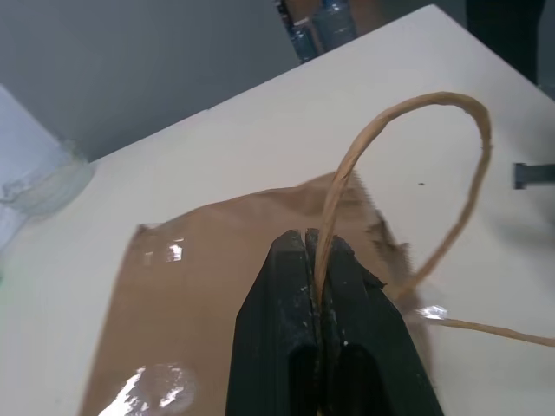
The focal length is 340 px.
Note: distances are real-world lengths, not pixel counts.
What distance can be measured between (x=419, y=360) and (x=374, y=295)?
1.3 centimetres

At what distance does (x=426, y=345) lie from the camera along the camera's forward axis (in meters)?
0.173

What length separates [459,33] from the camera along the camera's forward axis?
38.6 cm

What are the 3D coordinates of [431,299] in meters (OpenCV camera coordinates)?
(0.083, 0.049, 0.183)

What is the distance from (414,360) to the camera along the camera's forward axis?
5.8cm

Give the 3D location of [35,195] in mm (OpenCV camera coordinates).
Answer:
(-426, -24, 596)

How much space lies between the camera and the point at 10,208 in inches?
25.12

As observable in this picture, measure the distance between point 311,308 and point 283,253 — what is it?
0.053ft

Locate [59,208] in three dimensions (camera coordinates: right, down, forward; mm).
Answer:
(-397, -1, 615)

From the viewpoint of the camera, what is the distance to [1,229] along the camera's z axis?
617 mm

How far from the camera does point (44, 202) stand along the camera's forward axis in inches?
23.83

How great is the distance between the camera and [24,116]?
2.367ft

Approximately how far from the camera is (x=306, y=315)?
0.061 m

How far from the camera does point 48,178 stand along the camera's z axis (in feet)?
1.960
